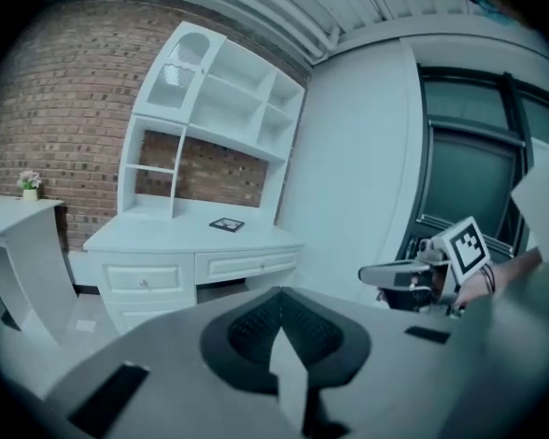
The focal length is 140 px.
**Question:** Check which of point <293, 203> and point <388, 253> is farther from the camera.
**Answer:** Point <293, 203>.

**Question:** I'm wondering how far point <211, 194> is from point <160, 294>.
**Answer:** Approximately 81 centimetres.

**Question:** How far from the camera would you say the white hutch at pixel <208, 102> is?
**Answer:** Approximately 77 centimetres.

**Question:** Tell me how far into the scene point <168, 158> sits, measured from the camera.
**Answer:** Approximately 81 centimetres.

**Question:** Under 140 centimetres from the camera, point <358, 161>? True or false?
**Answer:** True.

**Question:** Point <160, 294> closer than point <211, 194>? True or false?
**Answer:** True.

